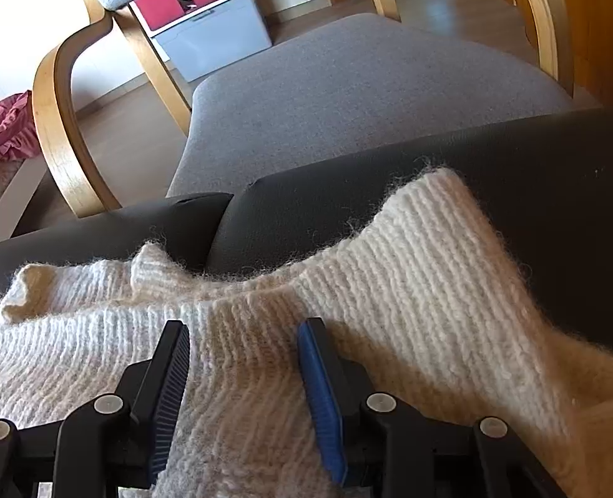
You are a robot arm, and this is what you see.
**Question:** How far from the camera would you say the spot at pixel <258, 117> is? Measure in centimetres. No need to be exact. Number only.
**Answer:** 42

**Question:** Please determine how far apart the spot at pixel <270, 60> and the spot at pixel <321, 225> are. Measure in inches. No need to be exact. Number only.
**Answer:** 17

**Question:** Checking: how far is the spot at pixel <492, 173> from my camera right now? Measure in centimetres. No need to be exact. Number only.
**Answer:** 16

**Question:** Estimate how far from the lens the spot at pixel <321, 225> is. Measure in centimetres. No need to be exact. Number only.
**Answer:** 18

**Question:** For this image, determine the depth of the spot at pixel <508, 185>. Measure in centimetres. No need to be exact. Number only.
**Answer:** 15

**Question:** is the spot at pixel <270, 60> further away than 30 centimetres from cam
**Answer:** Yes

